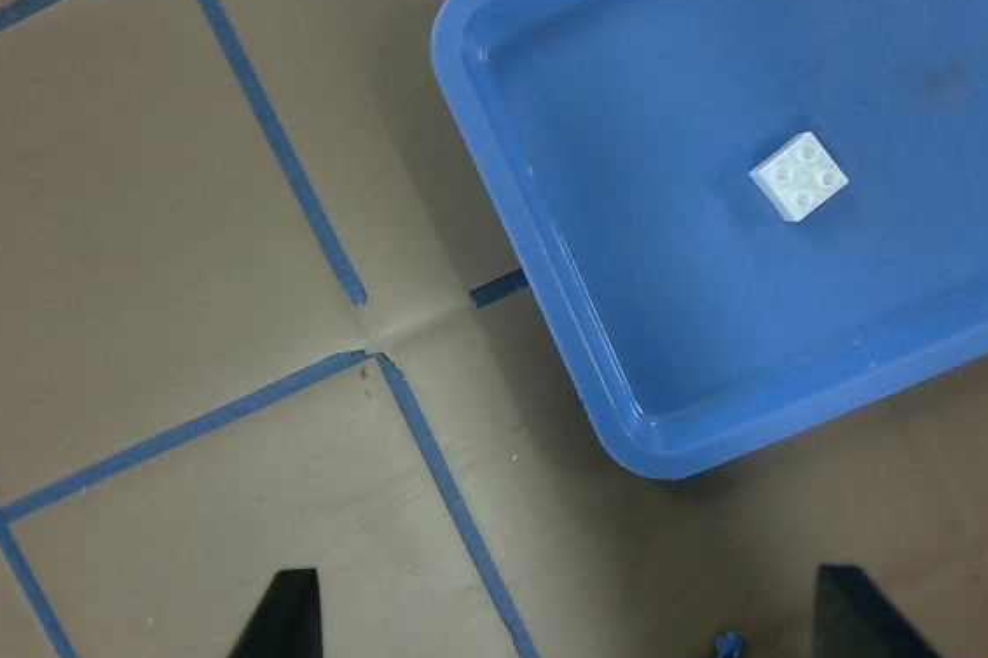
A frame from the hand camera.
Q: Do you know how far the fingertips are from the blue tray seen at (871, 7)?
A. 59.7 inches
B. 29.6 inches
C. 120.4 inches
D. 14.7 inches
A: D
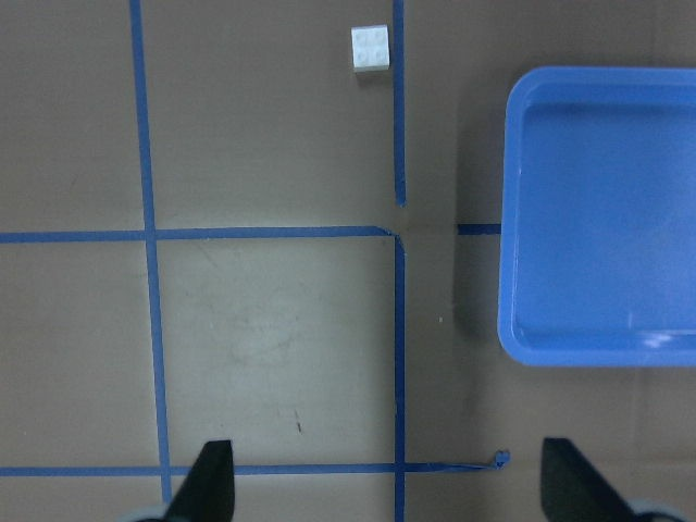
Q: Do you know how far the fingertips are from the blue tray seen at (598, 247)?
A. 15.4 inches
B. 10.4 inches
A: A
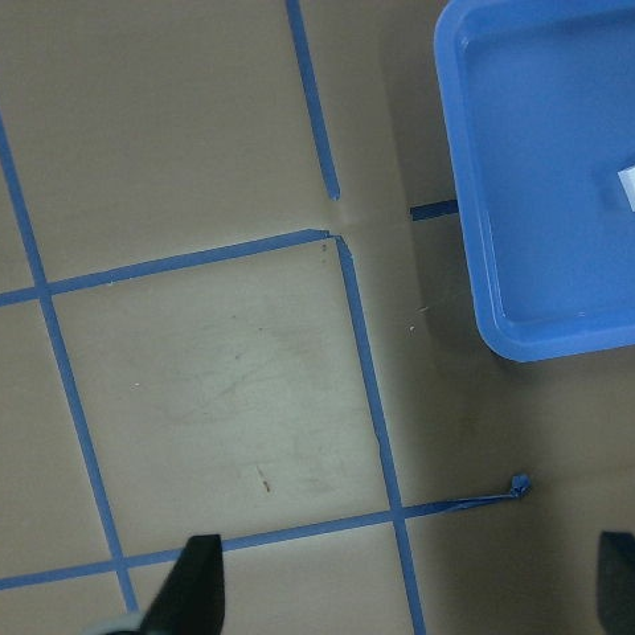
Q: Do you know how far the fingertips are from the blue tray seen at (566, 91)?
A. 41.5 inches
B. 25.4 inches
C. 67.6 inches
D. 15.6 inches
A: D
